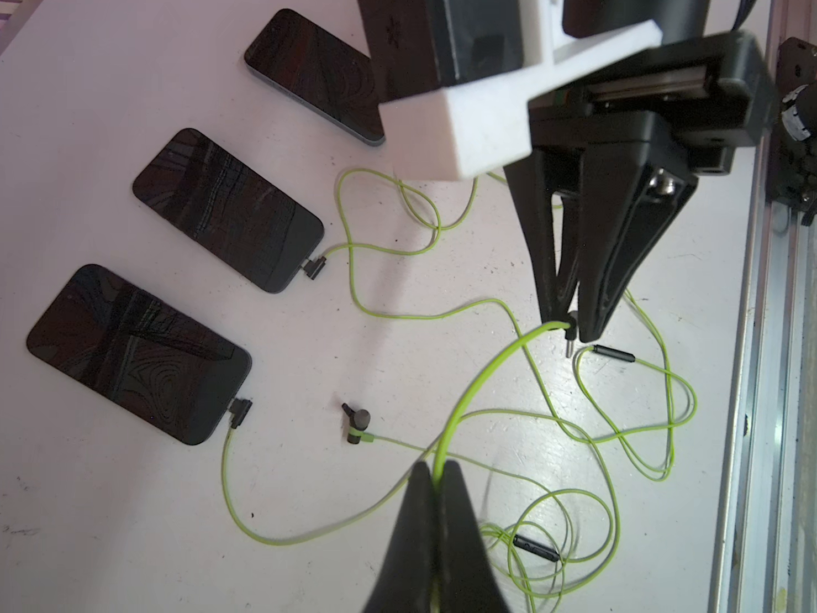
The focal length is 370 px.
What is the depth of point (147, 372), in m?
0.27
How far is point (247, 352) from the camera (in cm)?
28.7
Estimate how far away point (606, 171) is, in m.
0.14
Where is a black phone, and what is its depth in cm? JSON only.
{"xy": [202, 190], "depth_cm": 30.9}
